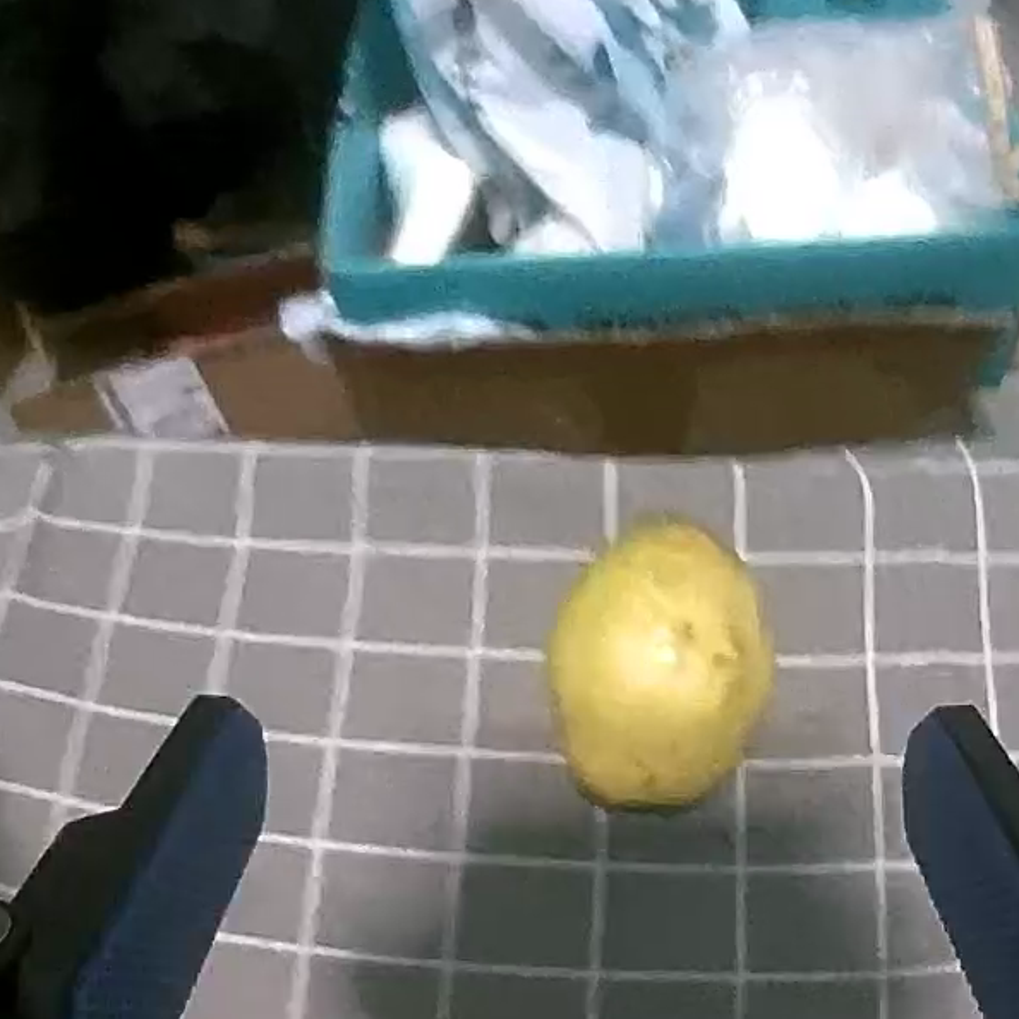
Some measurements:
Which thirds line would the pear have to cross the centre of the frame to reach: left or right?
left
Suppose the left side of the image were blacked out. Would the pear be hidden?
no
